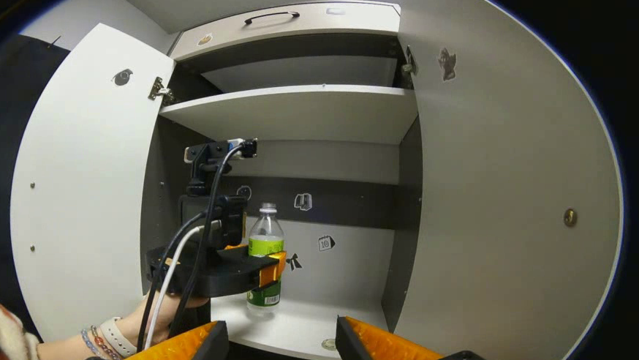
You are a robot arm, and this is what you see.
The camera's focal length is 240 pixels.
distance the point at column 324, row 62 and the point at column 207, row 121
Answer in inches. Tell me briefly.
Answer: Roughly 12.0 in in a straight line.
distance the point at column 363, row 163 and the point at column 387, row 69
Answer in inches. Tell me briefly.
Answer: Roughly 10.6 in in a straight line.
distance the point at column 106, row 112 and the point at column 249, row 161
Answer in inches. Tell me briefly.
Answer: Roughly 15.4 in in a straight line.
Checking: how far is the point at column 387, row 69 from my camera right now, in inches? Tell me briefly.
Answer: Roughly 19.1 in.
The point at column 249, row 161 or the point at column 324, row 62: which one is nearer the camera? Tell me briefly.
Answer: Should be the point at column 324, row 62.
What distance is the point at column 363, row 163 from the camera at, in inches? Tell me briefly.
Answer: 21.7 in from the camera.
